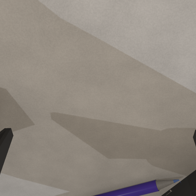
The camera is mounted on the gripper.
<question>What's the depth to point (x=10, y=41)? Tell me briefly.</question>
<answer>12.9 cm, roughly.</answer>
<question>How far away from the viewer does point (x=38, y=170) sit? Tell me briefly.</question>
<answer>Somewhere near 19.9 cm.</answer>
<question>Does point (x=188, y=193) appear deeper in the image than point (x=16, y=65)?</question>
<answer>yes</answer>
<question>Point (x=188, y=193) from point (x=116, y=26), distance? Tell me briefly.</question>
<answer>Just about 14.7 cm.</answer>
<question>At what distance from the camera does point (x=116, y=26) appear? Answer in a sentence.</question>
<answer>The camera is 12.1 cm from point (x=116, y=26).</answer>
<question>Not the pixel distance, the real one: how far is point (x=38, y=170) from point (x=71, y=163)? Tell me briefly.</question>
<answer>Approximately 3.1 cm.</answer>
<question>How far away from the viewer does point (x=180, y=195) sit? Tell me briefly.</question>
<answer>Somewhere near 19.5 cm.</answer>
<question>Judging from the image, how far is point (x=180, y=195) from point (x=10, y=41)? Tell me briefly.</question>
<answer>About 17.5 cm, straight-line.</answer>
